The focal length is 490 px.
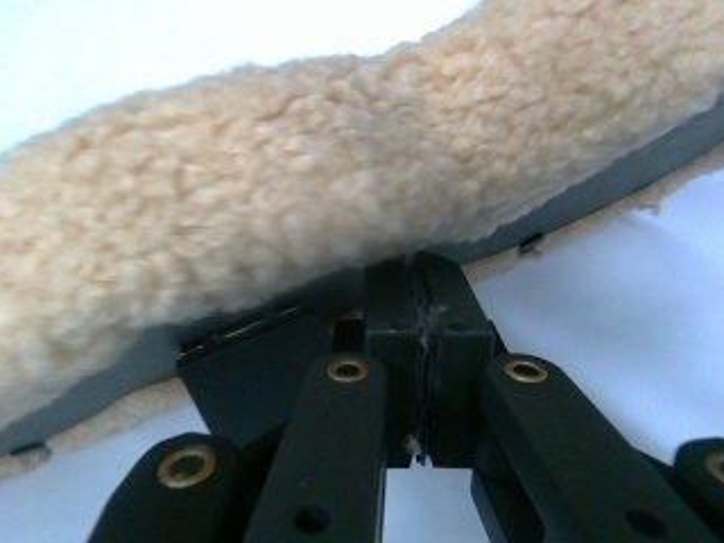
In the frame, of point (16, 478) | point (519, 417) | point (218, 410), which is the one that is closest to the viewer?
point (519, 417)

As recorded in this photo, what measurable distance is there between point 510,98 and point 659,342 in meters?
0.123

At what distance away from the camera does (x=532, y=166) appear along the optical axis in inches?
3.39

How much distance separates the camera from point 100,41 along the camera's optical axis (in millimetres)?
276

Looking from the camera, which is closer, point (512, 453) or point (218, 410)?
point (512, 453)

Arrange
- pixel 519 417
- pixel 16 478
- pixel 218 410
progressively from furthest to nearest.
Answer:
pixel 16 478
pixel 218 410
pixel 519 417

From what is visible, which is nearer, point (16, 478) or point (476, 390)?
point (476, 390)

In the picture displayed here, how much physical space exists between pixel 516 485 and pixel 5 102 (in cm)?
31.0

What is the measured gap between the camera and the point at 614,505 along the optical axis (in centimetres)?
4.9

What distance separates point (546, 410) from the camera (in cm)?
6.4

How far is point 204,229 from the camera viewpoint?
0.240 feet

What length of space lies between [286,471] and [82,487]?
0.476 ft

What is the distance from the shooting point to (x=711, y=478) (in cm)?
5.5

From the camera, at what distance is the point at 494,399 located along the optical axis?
6.9 centimetres

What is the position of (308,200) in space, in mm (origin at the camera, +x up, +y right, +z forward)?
(11, -8, 76)

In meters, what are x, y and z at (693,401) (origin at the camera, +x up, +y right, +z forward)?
(-0.041, 0.104, 0.154)

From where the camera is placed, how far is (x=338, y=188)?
0.077m

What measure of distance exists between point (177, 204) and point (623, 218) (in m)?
0.172

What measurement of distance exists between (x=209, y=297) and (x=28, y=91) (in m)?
0.262

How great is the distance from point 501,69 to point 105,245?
0.069 m

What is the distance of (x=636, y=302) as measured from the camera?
0.172 metres

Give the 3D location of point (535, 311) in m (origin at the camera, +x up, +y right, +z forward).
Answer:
(-0.014, 0.061, 0.174)

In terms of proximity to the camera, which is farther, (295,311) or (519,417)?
(295,311)
